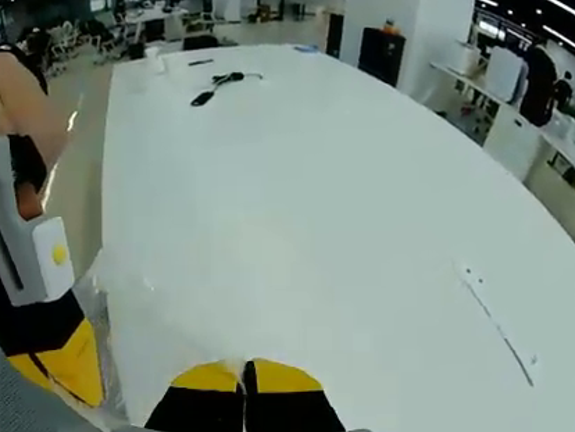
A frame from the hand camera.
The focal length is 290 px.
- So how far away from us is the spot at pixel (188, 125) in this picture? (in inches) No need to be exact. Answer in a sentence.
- The spot at pixel (188, 125) is at a depth of 29 inches.
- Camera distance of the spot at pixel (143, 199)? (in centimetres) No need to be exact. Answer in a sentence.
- Relative to the camera, the spot at pixel (143, 199) sits at a depth of 52 centimetres.
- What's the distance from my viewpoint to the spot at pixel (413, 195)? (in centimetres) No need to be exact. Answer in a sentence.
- The depth of the spot at pixel (413, 195) is 63 centimetres.
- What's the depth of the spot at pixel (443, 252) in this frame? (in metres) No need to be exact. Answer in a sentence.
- The spot at pixel (443, 252) appears at a camera distance of 0.52 metres.
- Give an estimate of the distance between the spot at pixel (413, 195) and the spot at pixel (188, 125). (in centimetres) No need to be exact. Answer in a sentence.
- The spot at pixel (188, 125) lies at a distance from the spot at pixel (413, 195) of about 61 centimetres.
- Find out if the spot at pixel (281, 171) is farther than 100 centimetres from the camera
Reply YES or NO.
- NO.
